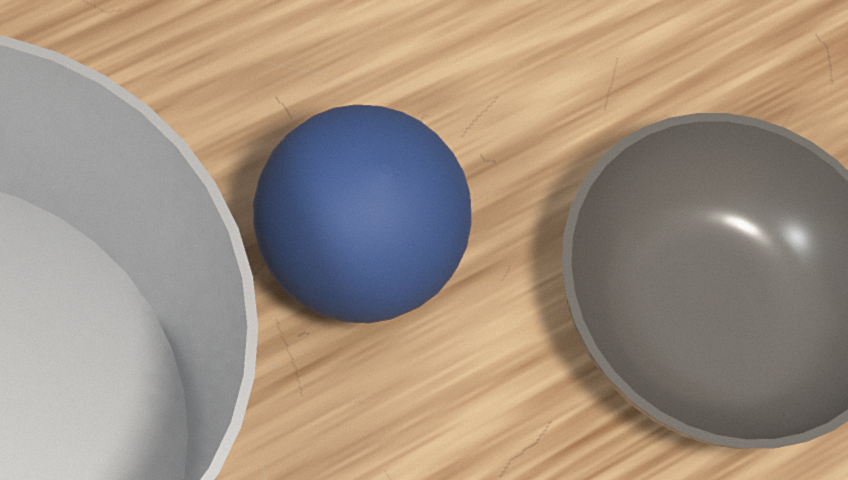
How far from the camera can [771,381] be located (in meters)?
0.921

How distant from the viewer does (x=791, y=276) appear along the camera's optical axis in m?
0.937

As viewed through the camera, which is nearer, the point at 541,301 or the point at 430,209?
the point at 430,209

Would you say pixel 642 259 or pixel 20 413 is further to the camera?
pixel 642 259

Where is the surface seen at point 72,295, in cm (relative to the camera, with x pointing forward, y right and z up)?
(87.9, -10.7, -1.7)

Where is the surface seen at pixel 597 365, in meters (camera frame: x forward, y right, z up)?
(0.882, 0.053, -0.038)

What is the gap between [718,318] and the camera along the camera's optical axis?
92.6cm

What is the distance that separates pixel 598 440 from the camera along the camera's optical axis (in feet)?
2.968

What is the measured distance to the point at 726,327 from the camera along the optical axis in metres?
0.926

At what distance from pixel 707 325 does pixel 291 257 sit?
14.8 cm

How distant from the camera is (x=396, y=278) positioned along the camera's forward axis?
854 millimetres

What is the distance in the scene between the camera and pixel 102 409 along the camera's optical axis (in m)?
0.867

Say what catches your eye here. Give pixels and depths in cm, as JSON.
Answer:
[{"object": "ball", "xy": [362, 213], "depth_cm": 84.6}]

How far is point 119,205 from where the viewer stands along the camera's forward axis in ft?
2.814

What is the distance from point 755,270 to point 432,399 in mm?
119

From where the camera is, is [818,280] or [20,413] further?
[818,280]

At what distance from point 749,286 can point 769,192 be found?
3.1 cm

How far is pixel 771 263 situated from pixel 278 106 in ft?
0.551
